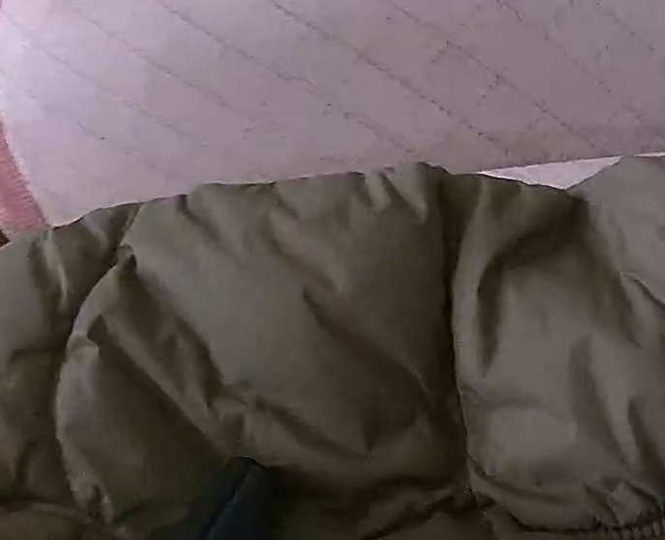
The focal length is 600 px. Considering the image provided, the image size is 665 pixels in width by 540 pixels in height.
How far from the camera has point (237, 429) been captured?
0.123 metres

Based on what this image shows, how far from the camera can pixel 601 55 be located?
289 mm

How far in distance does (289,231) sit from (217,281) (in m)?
0.020

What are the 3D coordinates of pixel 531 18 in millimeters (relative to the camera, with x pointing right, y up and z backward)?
(101, 139, -289)

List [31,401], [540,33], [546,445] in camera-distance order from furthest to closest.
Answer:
1. [540,33]
2. [31,401]
3. [546,445]

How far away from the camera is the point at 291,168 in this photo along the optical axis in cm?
36.0

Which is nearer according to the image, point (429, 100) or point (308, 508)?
point (308, 508)

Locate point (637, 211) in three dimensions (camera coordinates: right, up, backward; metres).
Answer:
(0.067, 0.014, -0.119)

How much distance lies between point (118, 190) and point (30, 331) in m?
0.278

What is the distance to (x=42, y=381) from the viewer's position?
0.132 metres

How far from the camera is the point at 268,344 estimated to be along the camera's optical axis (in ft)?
0.408

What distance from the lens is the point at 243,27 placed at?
0.323 meters

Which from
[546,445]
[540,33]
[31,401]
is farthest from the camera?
[540,33]

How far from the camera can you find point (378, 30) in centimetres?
31.0

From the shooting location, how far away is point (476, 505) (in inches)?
4.67

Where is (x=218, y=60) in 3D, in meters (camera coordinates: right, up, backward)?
(-0.072, 0.123, -0.335)

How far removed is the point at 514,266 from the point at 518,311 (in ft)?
0.036

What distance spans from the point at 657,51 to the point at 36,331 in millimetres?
321

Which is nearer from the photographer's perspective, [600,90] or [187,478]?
[187,478]

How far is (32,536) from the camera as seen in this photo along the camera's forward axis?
112 millimetres

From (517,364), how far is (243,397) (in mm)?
59

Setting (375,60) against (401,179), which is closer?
(401,179)

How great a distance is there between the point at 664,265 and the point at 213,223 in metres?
0.103
